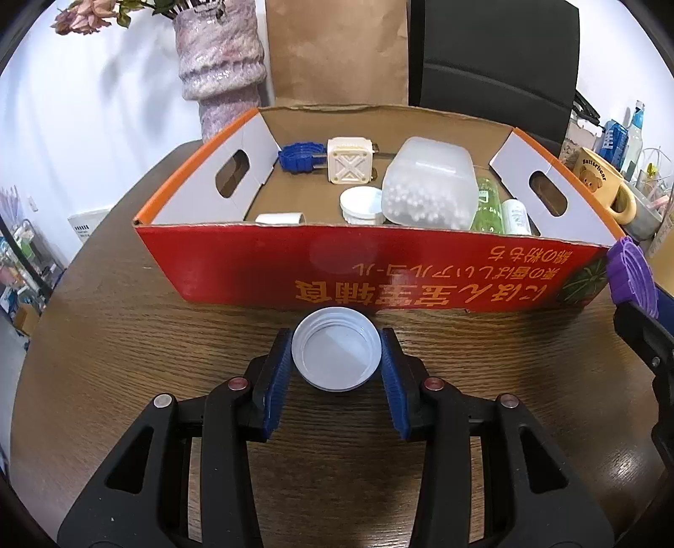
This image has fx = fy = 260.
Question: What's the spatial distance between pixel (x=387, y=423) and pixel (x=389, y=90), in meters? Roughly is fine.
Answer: 0.37 meters.

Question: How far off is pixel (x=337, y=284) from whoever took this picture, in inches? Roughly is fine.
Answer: 5 inches.

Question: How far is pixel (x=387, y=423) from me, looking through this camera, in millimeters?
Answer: 109 millimeters.

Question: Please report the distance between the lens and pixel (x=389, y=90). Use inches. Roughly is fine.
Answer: 11 inches.

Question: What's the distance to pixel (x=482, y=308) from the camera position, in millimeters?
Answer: 141 millimeters.

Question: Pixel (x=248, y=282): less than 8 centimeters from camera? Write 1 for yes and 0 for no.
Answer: 0

